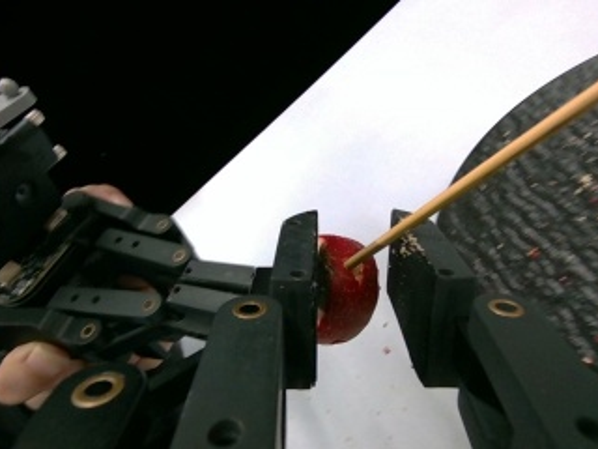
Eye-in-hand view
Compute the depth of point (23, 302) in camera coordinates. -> Roughly 17.3cm from the viewpoint.
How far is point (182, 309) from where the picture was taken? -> Maybe 15.0cm.
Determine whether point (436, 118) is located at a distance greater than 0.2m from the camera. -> Yes
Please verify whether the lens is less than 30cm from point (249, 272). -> Yes
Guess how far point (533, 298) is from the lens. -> 15.3cm, roughly.
